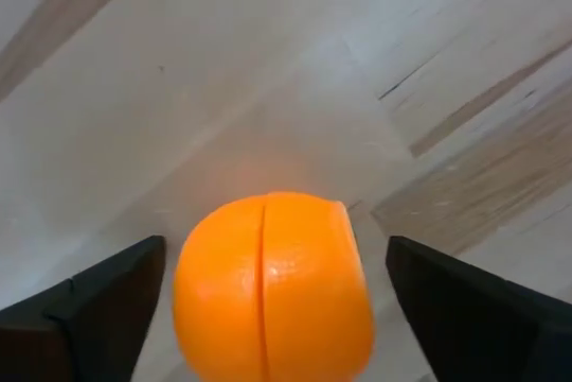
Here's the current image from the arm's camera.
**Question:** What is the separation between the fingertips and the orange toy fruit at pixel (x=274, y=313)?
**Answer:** From the end effector fingertips to the orange toy fruit at pixel (x=274, y=313) it is 3.6 cm.

